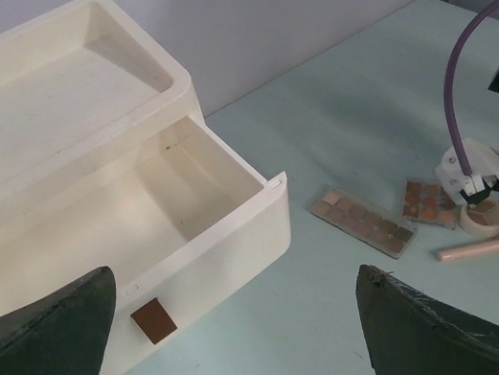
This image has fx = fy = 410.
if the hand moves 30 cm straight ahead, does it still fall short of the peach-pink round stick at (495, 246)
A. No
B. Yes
A
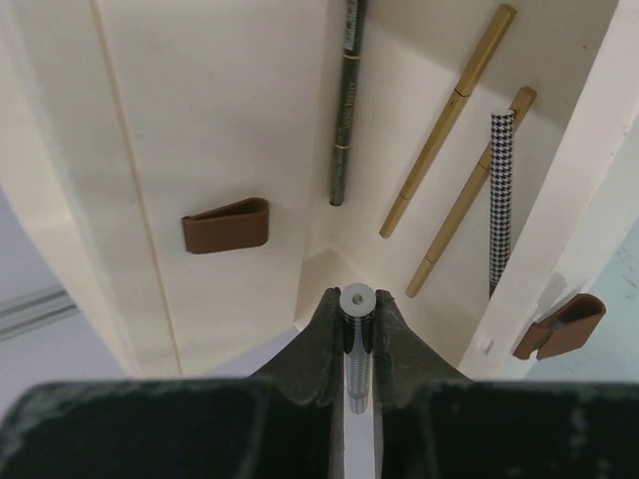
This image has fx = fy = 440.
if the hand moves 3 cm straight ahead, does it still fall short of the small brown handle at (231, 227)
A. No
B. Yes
B
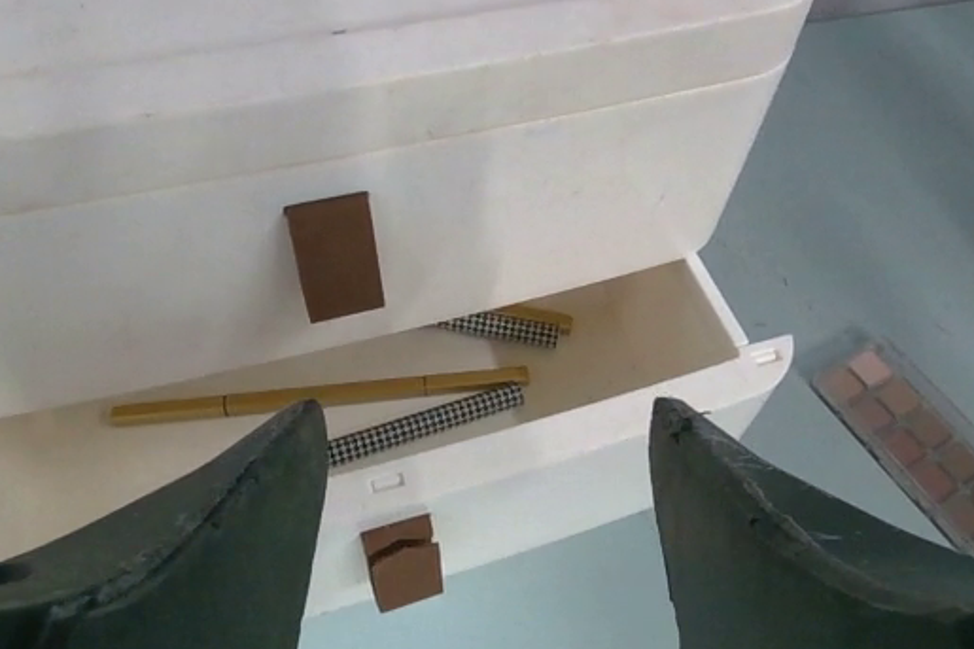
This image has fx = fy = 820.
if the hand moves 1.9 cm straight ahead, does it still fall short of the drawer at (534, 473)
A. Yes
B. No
A
